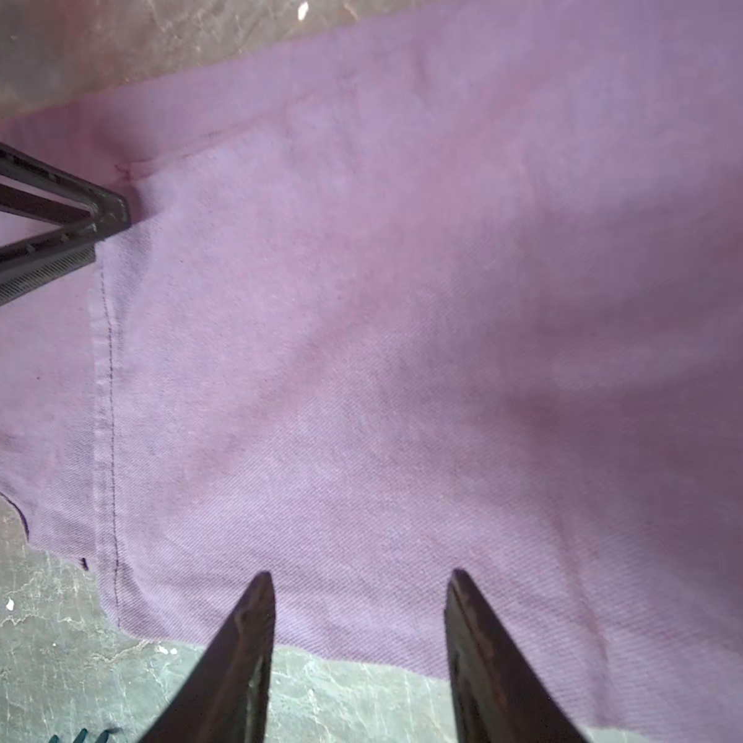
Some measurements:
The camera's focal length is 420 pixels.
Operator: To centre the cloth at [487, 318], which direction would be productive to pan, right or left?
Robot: Right.
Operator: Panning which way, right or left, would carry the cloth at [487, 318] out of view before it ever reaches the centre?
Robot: Left.
